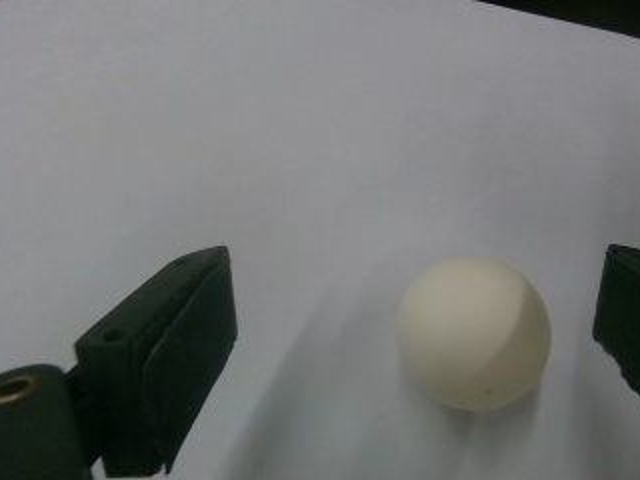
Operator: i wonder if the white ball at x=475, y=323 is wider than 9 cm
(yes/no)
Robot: no
